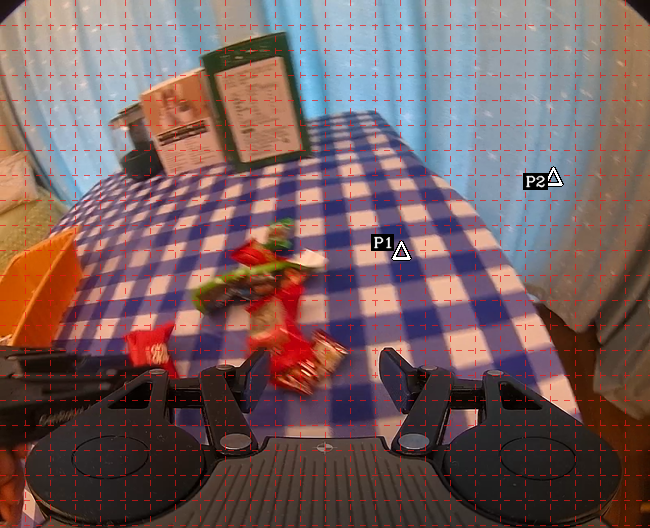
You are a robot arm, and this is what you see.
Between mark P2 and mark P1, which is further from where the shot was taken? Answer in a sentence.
Mark P2 is the farther one.
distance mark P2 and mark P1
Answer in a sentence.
They're about 711 mm apart.
